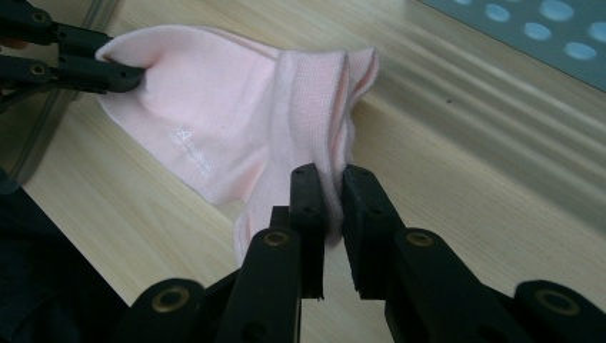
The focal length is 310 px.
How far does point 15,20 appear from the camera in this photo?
0.15 meters

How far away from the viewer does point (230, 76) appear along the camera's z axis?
168 mm

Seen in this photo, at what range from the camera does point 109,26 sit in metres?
0.21

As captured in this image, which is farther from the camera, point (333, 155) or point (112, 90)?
point (112, 90)

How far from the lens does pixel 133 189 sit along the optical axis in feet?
0.65

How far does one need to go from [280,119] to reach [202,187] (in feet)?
0.23

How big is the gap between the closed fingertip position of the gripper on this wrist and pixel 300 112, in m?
0.03

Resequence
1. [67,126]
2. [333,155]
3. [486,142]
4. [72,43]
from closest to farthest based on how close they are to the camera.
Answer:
[333,155], [486,142], [72,43], [67,126]

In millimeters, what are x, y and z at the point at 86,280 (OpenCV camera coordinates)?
(-164, 84, 235)

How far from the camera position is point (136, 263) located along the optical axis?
0.643ft

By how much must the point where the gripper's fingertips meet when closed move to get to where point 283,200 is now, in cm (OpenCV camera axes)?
(-1.6, 0.6, 1.4)

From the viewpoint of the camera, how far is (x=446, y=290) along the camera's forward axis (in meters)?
0.06

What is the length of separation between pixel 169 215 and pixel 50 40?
11.3 centimetres

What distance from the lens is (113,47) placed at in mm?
169

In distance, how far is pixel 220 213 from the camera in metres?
0.18

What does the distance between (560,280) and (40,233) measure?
346mm

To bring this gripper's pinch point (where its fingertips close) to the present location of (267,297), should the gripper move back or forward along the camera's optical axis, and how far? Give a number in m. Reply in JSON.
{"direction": "back", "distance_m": 0.059}

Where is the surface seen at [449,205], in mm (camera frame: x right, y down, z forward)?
(66, 15, 139)

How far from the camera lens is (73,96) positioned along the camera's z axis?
215 mm

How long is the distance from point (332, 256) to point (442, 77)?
99mm

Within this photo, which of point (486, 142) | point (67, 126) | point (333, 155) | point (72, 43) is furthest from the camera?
point (67, 126)

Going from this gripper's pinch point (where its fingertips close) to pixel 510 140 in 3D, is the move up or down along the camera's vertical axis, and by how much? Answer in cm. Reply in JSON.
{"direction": "up", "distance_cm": 1.9}

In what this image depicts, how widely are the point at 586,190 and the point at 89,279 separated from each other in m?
0.31

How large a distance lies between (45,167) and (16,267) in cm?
9.0

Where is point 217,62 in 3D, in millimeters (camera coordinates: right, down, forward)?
(-46, -59, 169)
